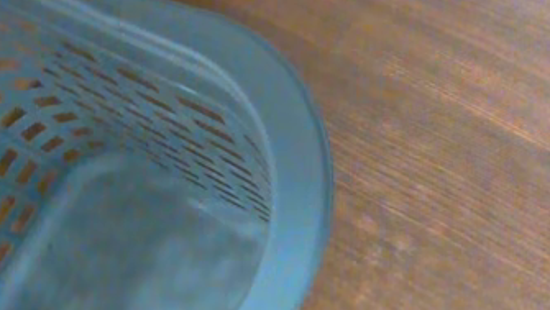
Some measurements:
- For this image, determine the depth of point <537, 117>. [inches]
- 17.2 in
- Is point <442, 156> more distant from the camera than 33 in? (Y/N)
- N
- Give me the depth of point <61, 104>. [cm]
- 40.7 cm
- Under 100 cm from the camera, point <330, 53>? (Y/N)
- Y
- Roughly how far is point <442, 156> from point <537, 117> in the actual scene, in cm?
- 8.6 cm
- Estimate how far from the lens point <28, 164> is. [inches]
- 17.8 in
